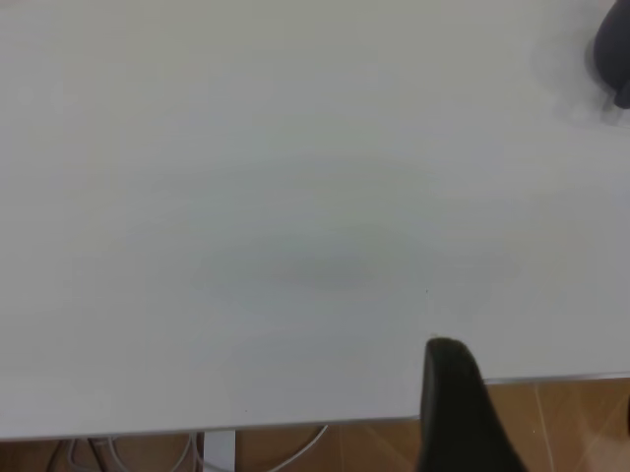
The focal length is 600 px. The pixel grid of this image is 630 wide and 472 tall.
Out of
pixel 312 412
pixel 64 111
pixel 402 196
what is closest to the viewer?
pixel 312 412

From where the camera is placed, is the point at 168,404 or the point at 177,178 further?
the point at 177,178

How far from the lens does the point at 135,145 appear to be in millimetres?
549

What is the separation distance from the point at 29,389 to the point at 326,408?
220 millimetres

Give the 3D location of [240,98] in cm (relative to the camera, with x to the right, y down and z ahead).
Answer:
(-7.7, -13.7, 57.3)

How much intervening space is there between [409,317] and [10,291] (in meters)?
0.318

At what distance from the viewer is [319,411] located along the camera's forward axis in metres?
0.443

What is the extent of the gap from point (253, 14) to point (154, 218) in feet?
0.819

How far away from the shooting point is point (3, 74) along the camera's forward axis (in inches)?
23.08

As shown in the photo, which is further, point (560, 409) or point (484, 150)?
point (560, 409)

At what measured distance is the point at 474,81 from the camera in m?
0.582

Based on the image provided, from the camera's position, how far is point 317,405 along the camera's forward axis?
1.461 feet

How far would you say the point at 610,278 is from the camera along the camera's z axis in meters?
0.491

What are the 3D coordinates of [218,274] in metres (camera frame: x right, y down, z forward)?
(-0.085, 0.026, 0.492)

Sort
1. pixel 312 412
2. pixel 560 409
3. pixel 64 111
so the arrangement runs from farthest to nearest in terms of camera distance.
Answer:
pixel 560 409 > pixel 64 111 > pixel 312 412

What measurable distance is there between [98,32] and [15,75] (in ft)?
0.296

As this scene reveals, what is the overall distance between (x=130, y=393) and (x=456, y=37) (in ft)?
1.474

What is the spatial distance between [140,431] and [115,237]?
0.162 m

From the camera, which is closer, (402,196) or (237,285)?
(237,285)

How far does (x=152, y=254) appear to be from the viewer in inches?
19.69

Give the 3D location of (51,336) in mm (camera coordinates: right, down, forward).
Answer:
(-208, 72, 469)

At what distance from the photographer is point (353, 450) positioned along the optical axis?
1.461 m

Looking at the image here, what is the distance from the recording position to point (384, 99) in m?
0.572
